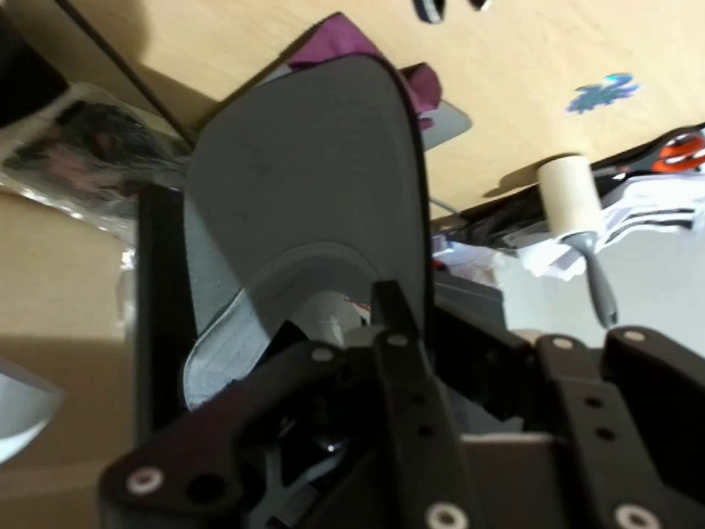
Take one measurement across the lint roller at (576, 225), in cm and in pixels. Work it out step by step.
Real size ≈ 22.0 cm
Endpoints: (560, 158), (600, 323)
Apparent size = √((600 − 560)² + (323 − 158)²) = 170 px
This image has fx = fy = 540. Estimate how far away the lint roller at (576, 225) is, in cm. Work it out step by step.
Distance = focal length × real size / apparent size = 540 × 22.0 / 170 = 69.9 cm
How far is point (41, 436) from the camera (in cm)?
59.6
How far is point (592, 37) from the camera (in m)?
0.485
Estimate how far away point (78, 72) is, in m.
0.468
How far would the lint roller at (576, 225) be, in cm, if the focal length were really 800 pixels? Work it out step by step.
Distance = focal length × real size / apparent size = 800 × 22.0 / 170 = 103.5 cm
